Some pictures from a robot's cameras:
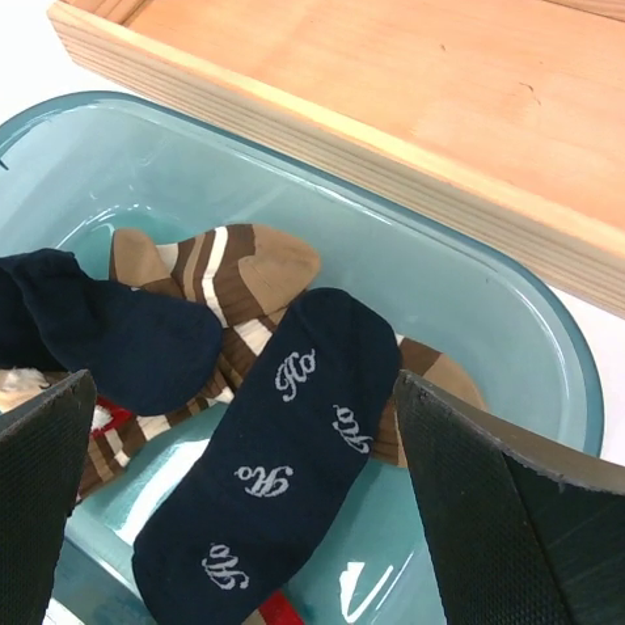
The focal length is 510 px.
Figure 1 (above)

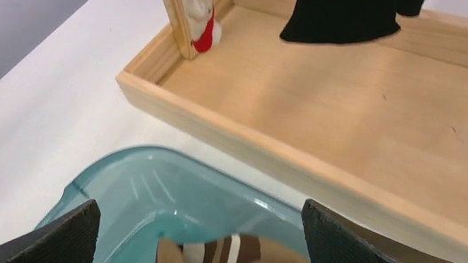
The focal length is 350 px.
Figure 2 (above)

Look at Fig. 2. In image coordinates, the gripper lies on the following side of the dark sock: left.
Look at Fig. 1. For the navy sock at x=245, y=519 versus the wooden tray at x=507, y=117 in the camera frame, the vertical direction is down.
